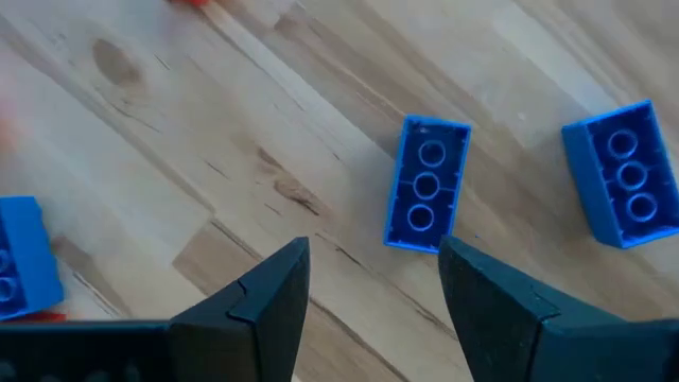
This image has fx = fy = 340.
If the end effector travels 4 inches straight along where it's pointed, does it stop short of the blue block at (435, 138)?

no

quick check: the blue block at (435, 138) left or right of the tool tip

right

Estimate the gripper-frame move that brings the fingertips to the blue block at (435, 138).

1.3 inches to the right, then 0.8 inches up, then 2.9 inches forward

